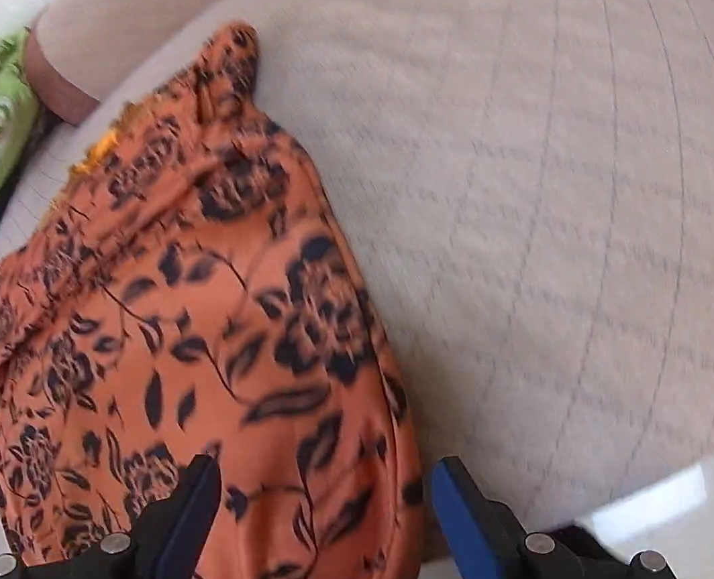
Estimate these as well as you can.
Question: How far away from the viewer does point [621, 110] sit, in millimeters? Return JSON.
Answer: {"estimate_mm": 155}

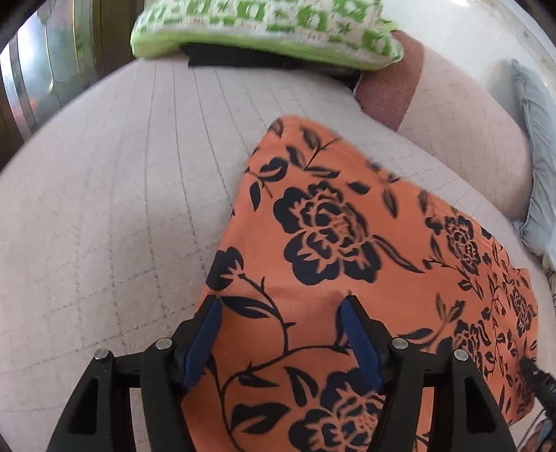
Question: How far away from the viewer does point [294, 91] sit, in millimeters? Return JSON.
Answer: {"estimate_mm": 340}

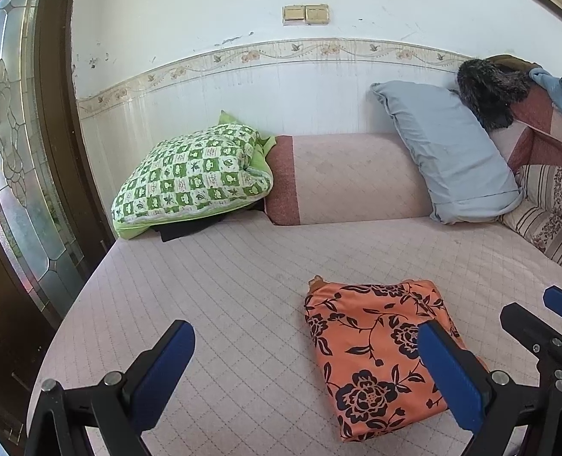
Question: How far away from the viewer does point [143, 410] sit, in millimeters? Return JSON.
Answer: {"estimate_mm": 61}

